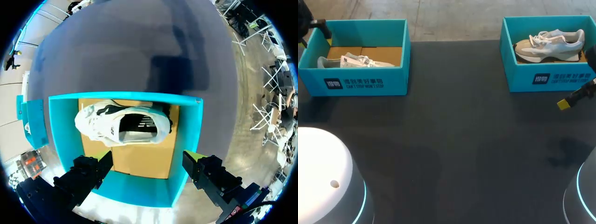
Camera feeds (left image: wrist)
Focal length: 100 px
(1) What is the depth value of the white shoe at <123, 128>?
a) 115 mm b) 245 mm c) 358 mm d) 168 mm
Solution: b
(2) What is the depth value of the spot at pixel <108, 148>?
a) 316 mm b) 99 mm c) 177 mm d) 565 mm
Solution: a
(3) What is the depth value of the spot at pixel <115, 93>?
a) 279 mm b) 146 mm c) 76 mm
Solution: b
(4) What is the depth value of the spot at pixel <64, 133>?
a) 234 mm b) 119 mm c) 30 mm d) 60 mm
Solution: a
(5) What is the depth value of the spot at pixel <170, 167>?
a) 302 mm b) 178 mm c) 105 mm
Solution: a
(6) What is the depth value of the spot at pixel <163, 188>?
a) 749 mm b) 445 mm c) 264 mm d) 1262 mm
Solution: c
